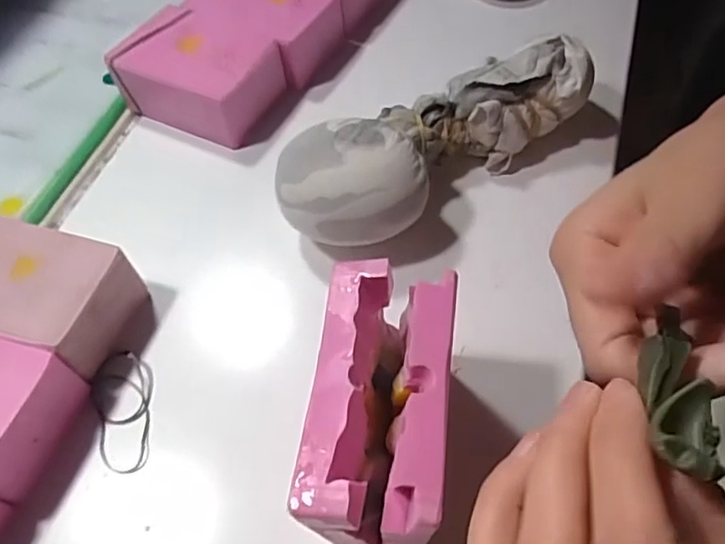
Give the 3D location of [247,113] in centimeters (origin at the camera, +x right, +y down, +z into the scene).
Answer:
(-5.7, -8.1, 32.5)

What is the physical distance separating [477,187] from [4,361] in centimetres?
21.5

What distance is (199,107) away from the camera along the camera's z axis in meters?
0.33

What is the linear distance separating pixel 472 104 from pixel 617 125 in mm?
95

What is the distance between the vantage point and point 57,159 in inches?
12.93

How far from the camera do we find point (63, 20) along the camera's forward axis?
396 millimetres

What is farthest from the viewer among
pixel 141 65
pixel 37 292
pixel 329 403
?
pixel 141 65

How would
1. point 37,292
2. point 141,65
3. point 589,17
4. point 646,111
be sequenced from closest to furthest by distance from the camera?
point 37,292 → point 141,65 → point 589,17 → point 646,111

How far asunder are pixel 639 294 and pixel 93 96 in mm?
313

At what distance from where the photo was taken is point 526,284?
0.27 metres

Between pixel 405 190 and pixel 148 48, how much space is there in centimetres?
16.3

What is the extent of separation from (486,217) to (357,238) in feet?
0.23

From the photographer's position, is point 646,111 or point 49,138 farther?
point 646,111

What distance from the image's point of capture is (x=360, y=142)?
262mm

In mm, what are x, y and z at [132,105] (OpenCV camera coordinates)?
(-121, -89, 350)

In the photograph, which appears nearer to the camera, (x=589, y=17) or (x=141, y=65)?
(x=141, y=65)

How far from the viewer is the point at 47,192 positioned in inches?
12.60

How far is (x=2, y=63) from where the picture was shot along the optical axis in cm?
37.6

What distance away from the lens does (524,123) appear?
0.970 feet

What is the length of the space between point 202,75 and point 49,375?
16.2 cm

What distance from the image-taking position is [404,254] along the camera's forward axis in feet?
0.94

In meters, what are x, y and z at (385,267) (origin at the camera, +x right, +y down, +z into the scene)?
(0.009, -0.001, 0.203)

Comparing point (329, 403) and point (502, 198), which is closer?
point (329, 403)
